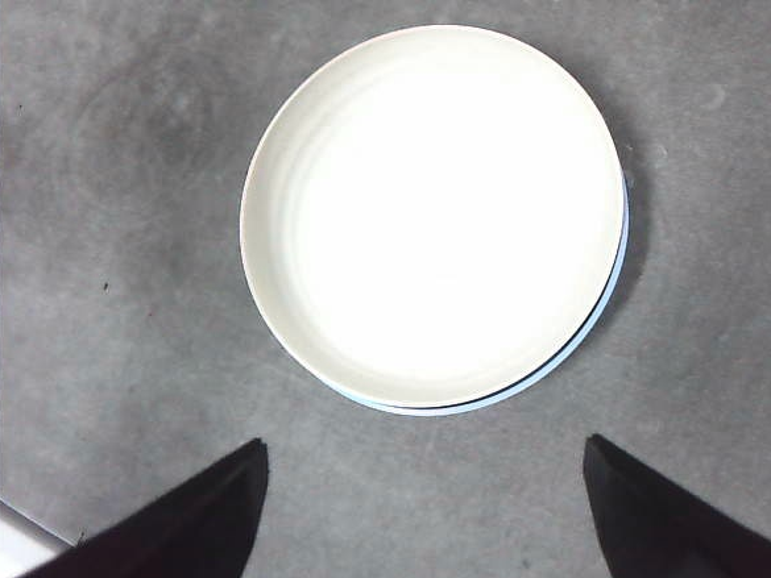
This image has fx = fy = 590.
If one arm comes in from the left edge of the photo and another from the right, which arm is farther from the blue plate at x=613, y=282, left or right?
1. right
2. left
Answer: 2. left
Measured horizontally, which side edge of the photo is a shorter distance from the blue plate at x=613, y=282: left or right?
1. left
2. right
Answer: 2. right
